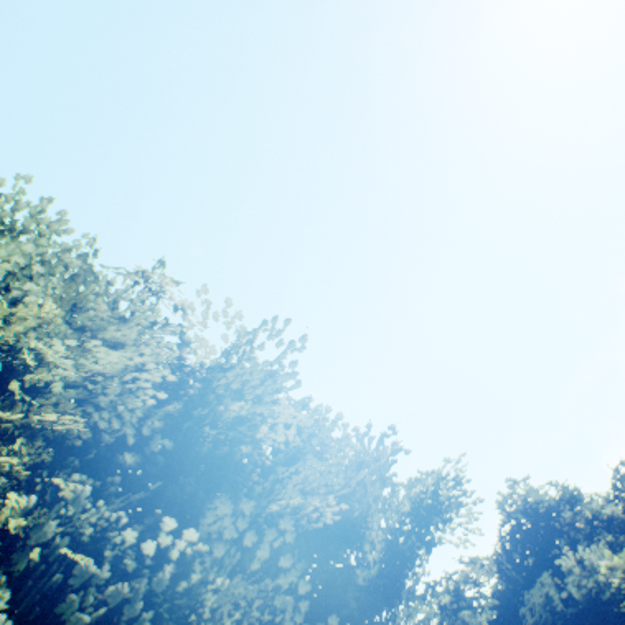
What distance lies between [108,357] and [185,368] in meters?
9.75

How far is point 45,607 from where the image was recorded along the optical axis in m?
13.9

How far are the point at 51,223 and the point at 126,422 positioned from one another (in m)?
8.74

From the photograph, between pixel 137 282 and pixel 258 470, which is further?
pixel 137 282

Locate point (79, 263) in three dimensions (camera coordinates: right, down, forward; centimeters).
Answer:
(-793, -156, 2034)

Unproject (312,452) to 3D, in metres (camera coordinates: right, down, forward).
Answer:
(0.18, 8.23, 30.13)

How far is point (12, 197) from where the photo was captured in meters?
24.2

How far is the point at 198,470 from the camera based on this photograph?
79.6 ft

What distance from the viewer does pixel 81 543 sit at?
15914 mm

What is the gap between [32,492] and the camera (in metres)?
16.0

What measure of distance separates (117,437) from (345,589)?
14389mm

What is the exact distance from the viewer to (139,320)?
77.4 feet

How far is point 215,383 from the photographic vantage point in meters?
24.3

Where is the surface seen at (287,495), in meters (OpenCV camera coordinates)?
(-0.95, 8.21, 23.08)

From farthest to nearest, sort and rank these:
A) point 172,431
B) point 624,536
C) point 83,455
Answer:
point 624,536 → point 172,431 → point 83,455

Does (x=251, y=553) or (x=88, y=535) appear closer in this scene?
(x=88, y=535)

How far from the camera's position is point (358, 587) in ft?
82.8

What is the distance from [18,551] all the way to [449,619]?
2619 centimetres

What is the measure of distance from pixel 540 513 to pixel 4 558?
147ft

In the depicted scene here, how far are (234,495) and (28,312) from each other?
16.5 m

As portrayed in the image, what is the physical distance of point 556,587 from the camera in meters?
41.3

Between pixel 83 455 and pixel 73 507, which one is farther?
pixel 83 455

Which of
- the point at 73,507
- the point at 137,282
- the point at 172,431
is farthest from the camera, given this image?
the point at 137,282
